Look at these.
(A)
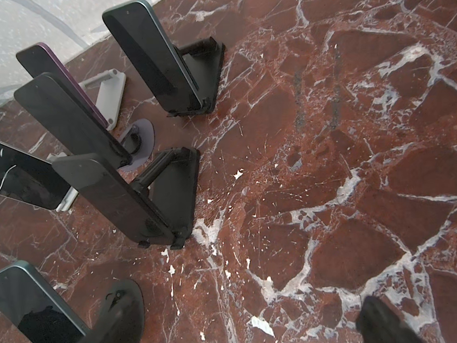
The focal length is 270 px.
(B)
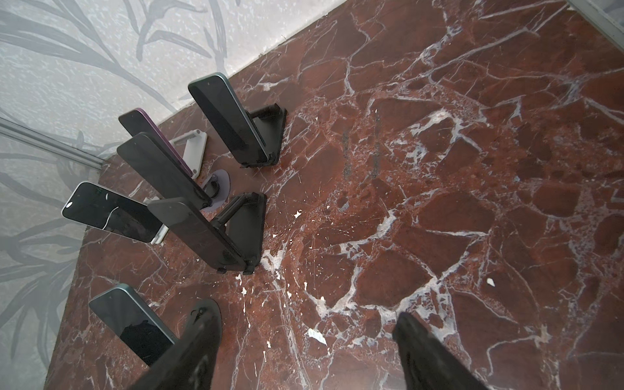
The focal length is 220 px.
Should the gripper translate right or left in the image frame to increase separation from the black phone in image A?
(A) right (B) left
A
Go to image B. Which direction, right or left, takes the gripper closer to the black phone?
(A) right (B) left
B
